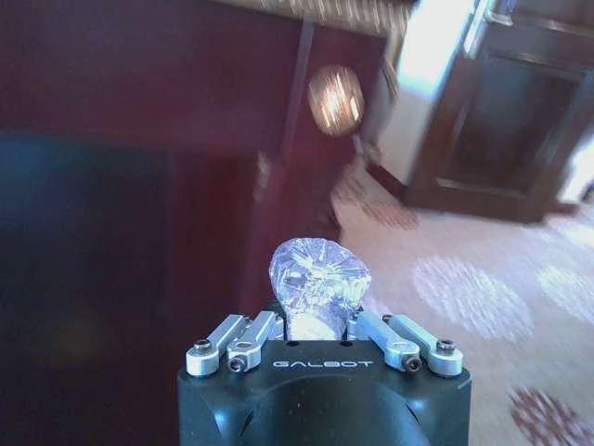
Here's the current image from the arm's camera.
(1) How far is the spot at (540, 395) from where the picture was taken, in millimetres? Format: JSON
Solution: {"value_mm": 990}
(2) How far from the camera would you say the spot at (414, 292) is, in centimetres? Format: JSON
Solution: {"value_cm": 129.9}
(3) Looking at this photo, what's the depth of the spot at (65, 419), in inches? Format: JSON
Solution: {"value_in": 25.9}
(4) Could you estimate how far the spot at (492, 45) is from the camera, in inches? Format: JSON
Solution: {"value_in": 61.7}
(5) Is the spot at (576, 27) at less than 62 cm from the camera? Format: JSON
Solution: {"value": false}
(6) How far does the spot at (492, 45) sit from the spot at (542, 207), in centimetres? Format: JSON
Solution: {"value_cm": 96.1}
